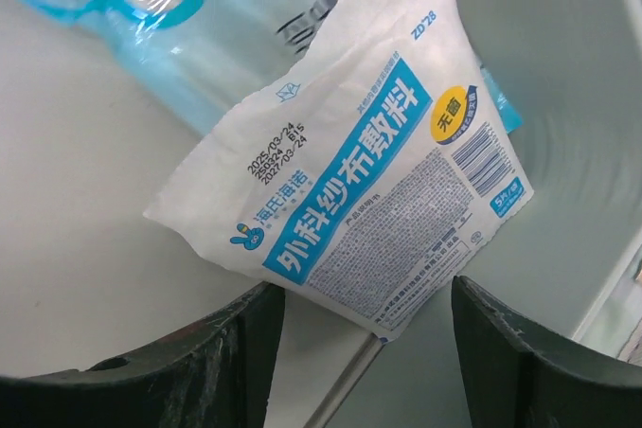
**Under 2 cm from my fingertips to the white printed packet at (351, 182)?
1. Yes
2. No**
2

